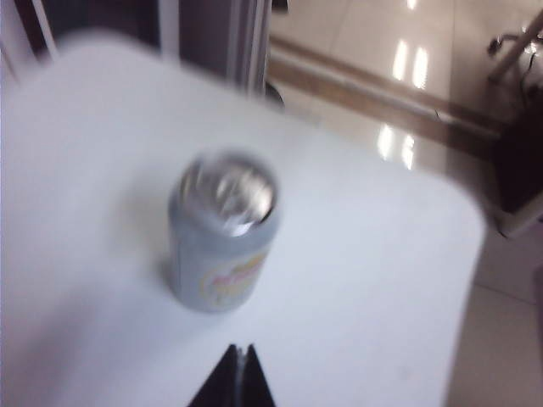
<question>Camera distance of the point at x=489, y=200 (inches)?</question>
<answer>Approximately 57.9 inches.</answer>
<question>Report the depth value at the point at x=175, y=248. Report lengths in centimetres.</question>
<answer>Looks like 22.7 centimetres.</answer>
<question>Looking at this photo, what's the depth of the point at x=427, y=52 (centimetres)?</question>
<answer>Maybe 190.6 centimetres.</answer>
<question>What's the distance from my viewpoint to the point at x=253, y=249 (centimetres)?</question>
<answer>I'd estimate 21.5 centimetres.</answer>
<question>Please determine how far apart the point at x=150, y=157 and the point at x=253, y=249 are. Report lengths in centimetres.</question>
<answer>My estimate is 18.2 centimetres.</answer>
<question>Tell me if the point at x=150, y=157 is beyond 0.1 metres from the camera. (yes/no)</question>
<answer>yes</answer>
